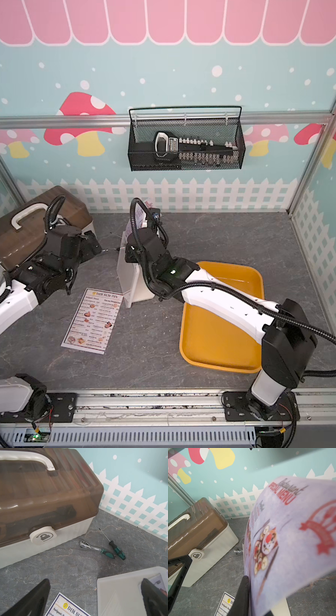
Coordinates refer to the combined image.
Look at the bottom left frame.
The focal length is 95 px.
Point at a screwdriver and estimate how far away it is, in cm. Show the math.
Location: (113, 543)
Edges: (99, 529), (125, 559)
Size in pixels = sqrt((125 - 99)^2 + (559 - 529)^2) = 40 px
Real size: about 16.2 cm
Distance = focal length * real size / size in pixels = 95 * 16.2 / 40 = 38.5 cm
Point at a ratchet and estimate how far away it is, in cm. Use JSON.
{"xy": [95, 548], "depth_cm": 37.2}
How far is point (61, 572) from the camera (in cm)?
30.7
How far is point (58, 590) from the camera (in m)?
0.282
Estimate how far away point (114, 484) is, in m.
0.431
